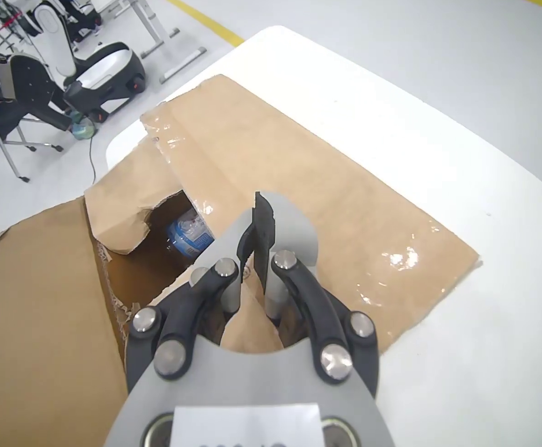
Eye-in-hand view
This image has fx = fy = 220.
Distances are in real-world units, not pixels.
Q: Straight-line distance, point column 220, row 268 to point column 310, row 168? Use a full sentence.
A: The estimated distance from point column 310, row 168 to point column 220, row 268 is 0.120 metres.
Q: distance from camera to point column 310, row 168? Use a full sentence.
A: In this image, the depth of point column 310, row 168 is roughly 0.175 metres.
Q: How far from the camera would you say point column 220, row 268 is? Use a full sentence.
A: Point column 220, row 268 is at a depth of 0.085 metres.
Q: What distance is there between point column 259, row 133 and point column 467, row 43? Use a full sentence.
A: The direct distance between point column 259, row 133 and point column 467, row 43 works out to 1.587 metres.
Q: Can you measure point column 170, row 189 to point column 137, row 71? Use a full sentence.
A: Point column 170, row 189 and point column 137, row 71 are 2.108 metres apart.
Q: What's the depth of point column 467, row 43 in this frame? Use a full sentence.
A: Along the camera's viewing axis, point column 467, row 43 is 1.032 metres out.
Q: When you look at this photo, can you tell me which of the two, point column 328, row 188 or point column 259, row 133, is positioned farther away from the camera that took it? Use a full sentence.
A: Looking at point column 328, row 188 and point column 259, row 133, the one further back is point column 259, row 133.
